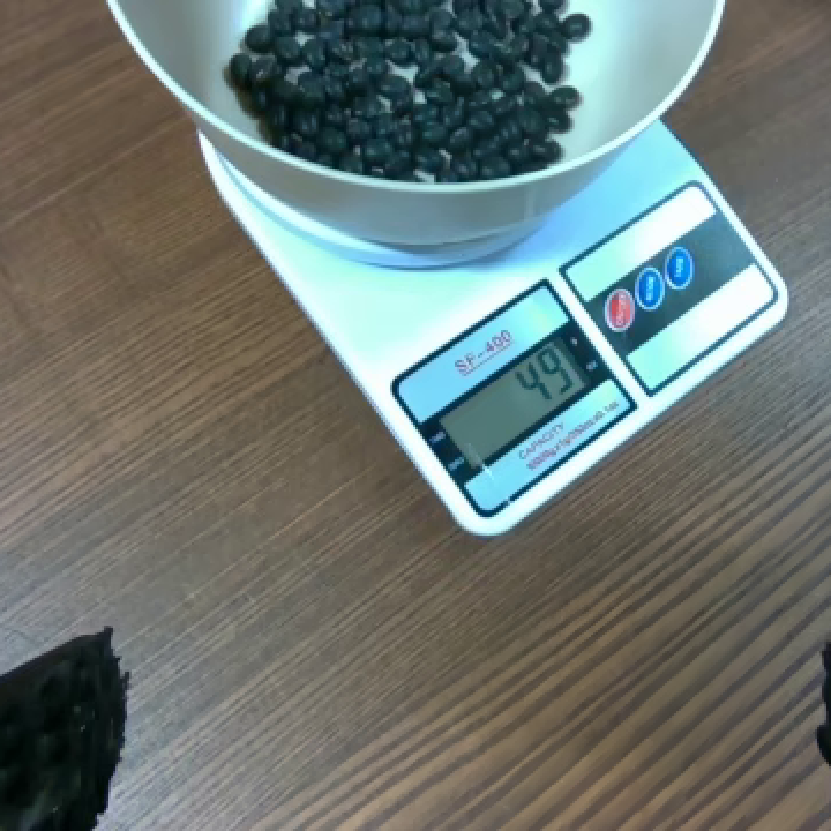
| end effector approach offset of the white bowl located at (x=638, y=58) | 192mm |
| in-hand camera vertical offset from the gripper's centerline to the white bowl | 70mm up |
| the white scale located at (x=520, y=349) L-R distance from jaws | 11mm to the right |
| the white bowl side-to-side offset from the fingertips | 47mm to the right |
